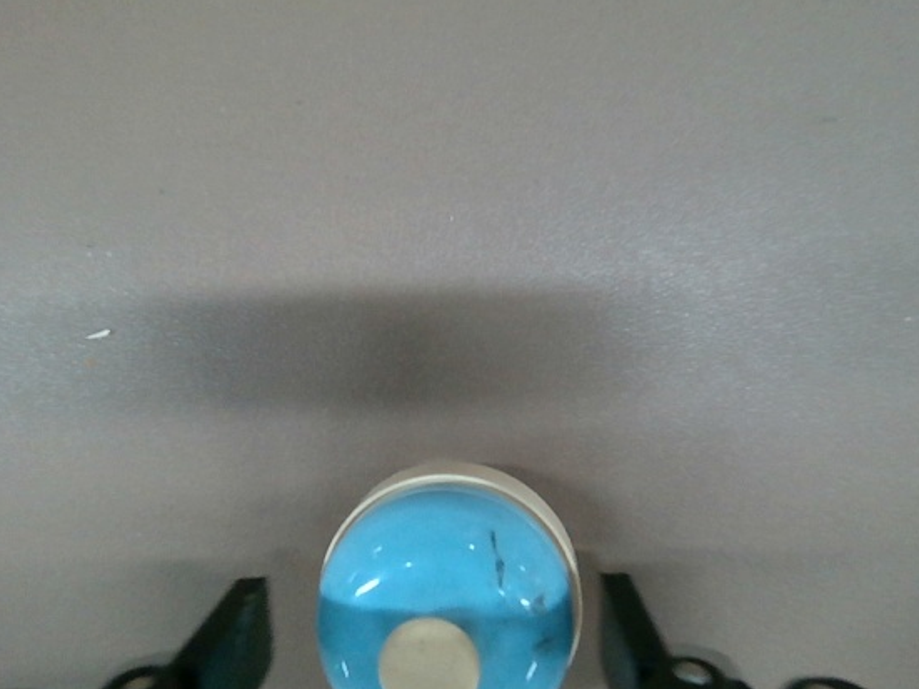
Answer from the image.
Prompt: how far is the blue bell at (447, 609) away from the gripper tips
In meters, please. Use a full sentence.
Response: Right now, the blue bell at (447, 609) is 0.041 m from the gripper tips.

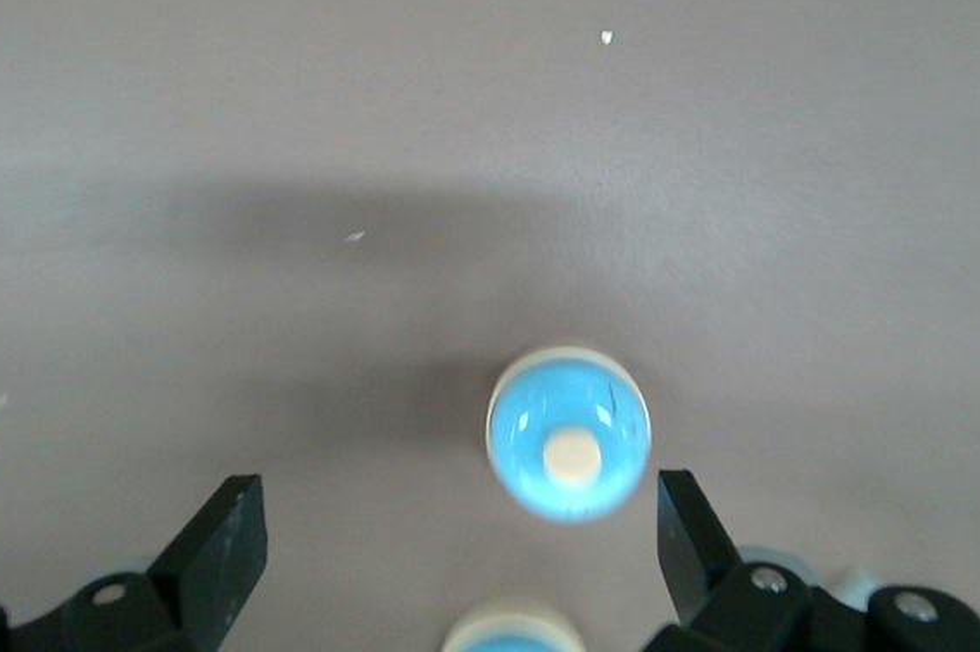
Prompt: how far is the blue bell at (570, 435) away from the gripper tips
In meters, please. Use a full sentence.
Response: Right now, the blue bell at (570, 435) is 0.075 m from the gripper tips.

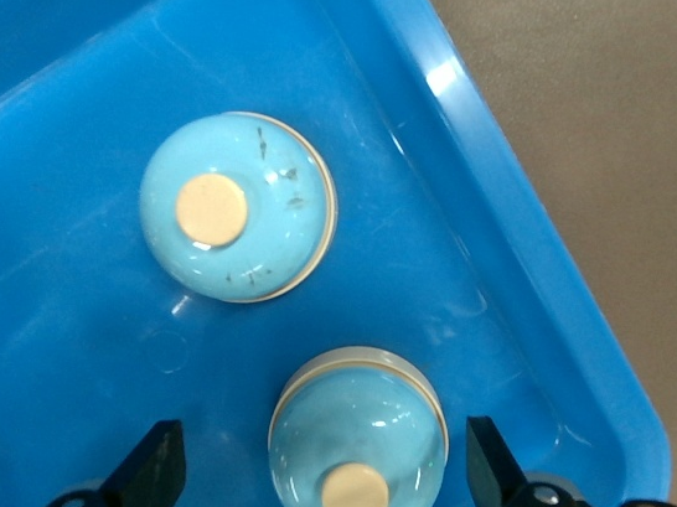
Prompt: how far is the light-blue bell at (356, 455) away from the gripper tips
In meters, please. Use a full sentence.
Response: Right now, the light-blue bell at (356, 455) is 0.025 m from the gripper tips.

